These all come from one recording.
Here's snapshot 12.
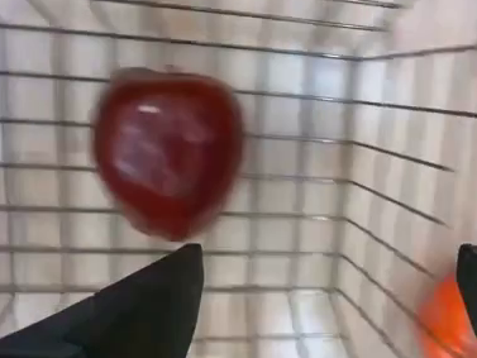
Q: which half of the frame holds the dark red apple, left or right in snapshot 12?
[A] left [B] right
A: A
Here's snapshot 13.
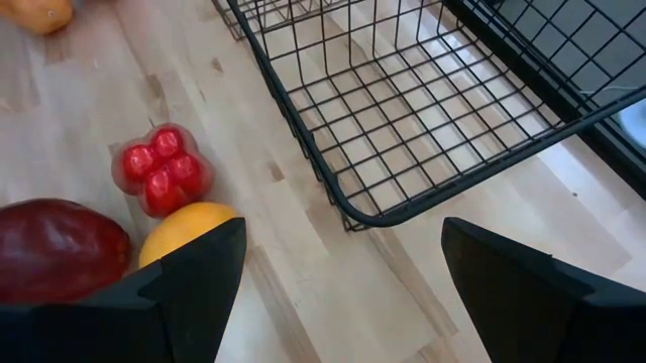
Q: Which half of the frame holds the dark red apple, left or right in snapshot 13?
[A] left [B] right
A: A
